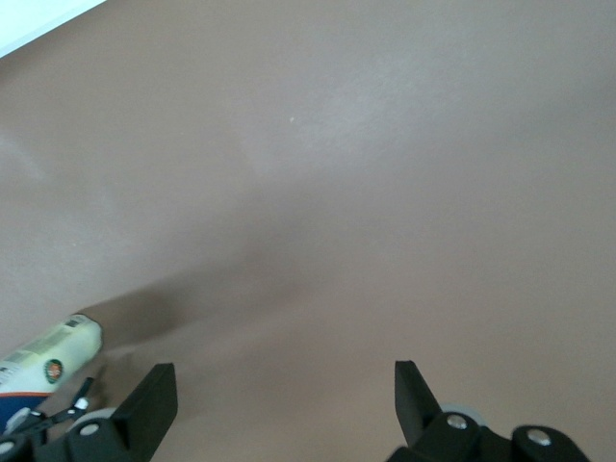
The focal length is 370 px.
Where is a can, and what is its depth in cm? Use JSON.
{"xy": [43, 363], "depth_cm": 43.7}
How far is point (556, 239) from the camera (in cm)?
54.1
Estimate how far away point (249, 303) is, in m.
0.556
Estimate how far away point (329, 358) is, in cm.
57.4
